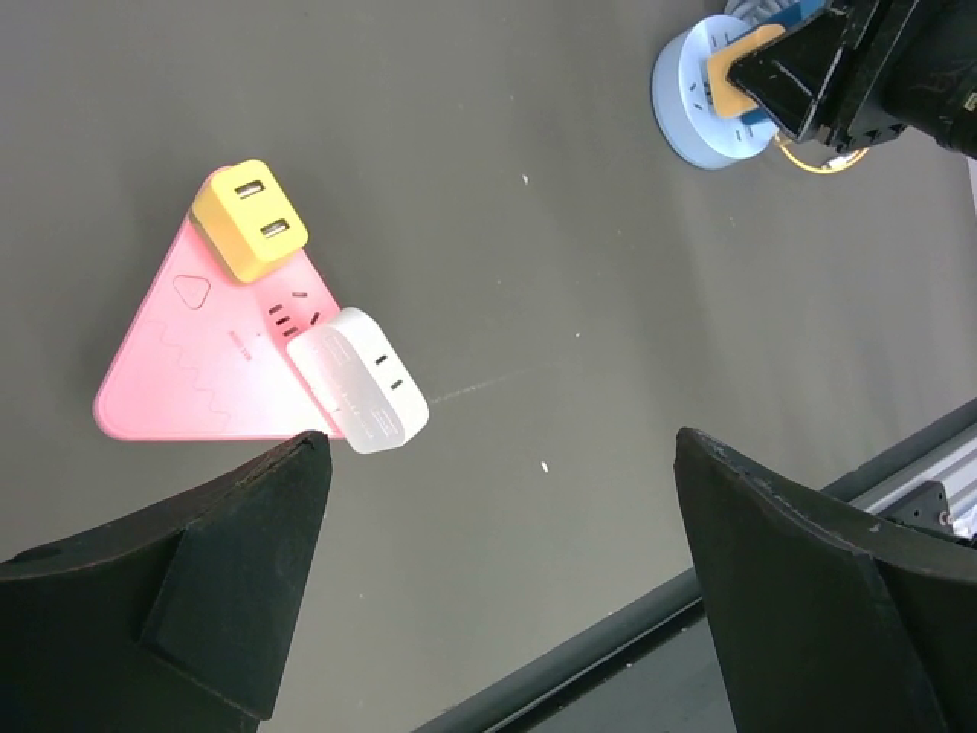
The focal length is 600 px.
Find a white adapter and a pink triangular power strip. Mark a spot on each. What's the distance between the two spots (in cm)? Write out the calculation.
White adapter: at (344, 358), depth ~ 25.6 cm
Pink triangular power strip: at (202, 370), depth ~ 26.5 cm
Offset in the image plane ~ 6.6 cm
Depth offset = 26.5 - 25.6 = 0.9 cm
Distance = sqrt(offset in the image plane**2 + depth offset**2) = sqrt(6.6**2 + 0.9**2) = 6.7 cm
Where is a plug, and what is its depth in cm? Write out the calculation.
Position in the image: (241, 213)
Edge pixels: (216, 172), (278, 266)
Size in pixels = sqrt((278 - 216)**2 + (266 - 172)**2) = 113 px
Actual size ~ 4.3 cm
Distance = focal length * actual size / size in pixels = 600 * 4.3 / 113 = 22.8 cm
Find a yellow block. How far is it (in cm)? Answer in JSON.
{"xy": [730, 103], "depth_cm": 39.2}
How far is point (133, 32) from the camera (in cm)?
28.9
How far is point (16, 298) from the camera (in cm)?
27.0
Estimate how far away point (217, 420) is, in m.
0.267
